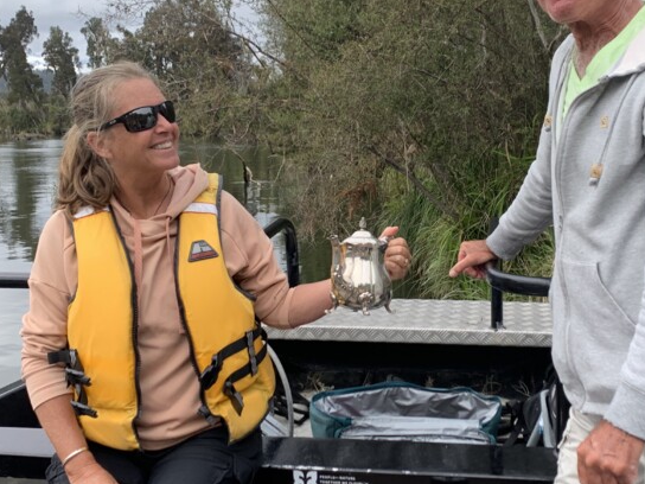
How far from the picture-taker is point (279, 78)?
10.7m

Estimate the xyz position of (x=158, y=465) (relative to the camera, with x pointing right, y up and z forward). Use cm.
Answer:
(-39, -54, 195)

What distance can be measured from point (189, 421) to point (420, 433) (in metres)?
1.01

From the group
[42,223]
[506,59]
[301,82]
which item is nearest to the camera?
[506,59]

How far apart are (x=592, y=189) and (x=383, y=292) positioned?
2.64 feet

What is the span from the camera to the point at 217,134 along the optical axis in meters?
11.4

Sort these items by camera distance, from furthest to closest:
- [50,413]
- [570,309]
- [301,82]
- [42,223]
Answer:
[42,223], [301,82], [50,413], [570,309]

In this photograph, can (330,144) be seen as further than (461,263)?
Yes

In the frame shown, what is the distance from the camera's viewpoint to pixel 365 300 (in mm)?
1976

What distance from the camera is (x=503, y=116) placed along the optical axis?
23.1 feet

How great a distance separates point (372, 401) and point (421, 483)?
95cm

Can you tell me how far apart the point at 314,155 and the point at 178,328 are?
6.99m

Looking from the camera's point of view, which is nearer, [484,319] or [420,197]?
[484,319]

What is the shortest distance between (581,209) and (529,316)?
1.94m

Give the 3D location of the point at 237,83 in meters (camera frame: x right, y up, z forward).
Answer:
(-1.13, 2.14, 10.88)

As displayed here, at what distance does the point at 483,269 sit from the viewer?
1945 millimetres

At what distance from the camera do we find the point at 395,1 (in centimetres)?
696

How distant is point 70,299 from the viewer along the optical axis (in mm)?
1921

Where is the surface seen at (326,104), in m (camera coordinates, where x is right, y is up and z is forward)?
(0.05, 1.34, 7.81)

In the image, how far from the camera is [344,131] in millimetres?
7895

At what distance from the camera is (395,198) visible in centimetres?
959

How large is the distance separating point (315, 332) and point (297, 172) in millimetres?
7169

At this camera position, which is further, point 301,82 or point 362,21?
point 301,82
